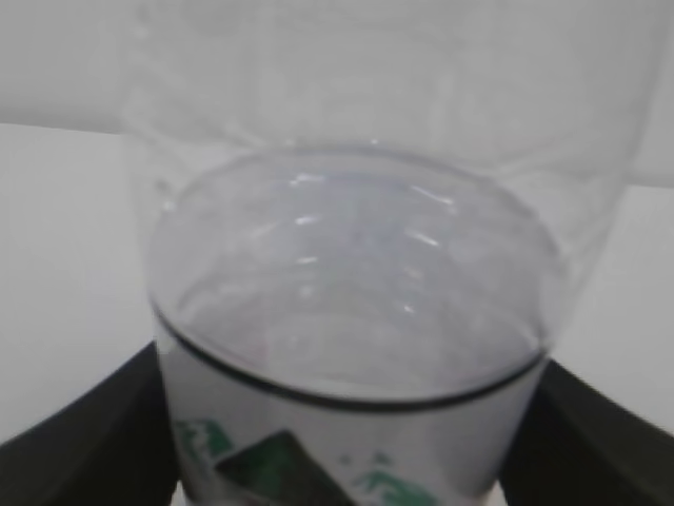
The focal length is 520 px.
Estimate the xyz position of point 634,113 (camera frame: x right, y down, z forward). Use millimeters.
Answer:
(204, -84, 361)

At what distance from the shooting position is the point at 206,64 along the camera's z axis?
1.146 feet

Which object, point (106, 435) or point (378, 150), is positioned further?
point (378, 150)

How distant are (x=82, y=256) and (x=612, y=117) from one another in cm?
34.7

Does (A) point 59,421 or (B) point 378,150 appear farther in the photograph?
(B) point 378,150

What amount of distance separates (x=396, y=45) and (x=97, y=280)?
0.755ft

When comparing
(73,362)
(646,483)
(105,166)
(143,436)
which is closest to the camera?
(646,483)

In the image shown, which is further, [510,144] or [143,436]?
[510,144]

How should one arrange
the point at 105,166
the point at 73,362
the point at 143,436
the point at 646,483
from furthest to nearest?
the point at 105,166 > the point at 73,362 > the point at 143,436 > the point at 646,483

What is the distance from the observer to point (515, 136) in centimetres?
36.9

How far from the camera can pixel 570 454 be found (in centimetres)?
7.6

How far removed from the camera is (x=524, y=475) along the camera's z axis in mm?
90

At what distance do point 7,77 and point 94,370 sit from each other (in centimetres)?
29.9

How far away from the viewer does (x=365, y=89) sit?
0.355 meters

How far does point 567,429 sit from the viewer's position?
0.077 metres

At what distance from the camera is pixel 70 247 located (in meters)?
0.270

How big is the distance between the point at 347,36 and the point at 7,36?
0.809ft

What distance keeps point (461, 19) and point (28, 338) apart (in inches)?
11.69

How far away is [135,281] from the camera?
0.251m

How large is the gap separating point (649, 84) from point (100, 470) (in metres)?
0.393

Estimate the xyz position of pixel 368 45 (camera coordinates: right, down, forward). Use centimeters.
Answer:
(1.9, -12.3, 34.0)

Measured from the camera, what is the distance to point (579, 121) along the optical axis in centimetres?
36.3

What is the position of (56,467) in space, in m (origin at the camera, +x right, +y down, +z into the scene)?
(-0.035, 0.029, 0.065)
